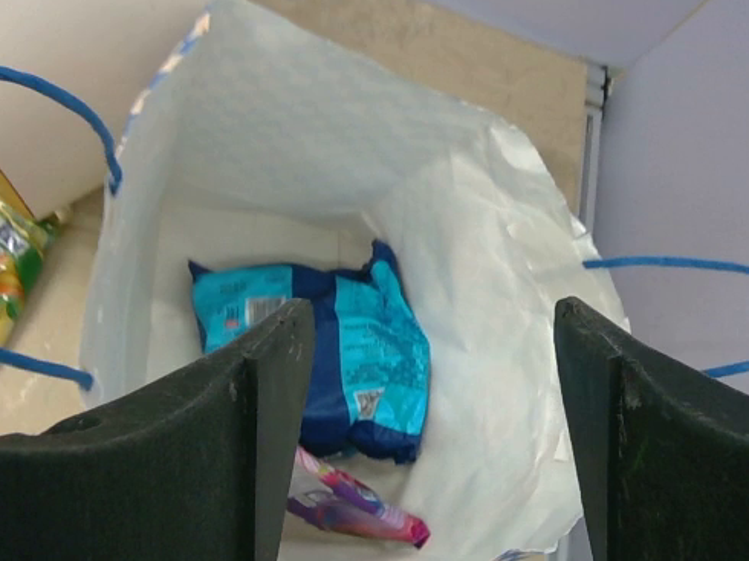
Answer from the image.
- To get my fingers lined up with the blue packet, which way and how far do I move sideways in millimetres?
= 49 to the left
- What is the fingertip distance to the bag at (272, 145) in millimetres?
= 267
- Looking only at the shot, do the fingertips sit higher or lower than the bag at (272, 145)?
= lower
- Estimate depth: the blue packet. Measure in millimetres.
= 463
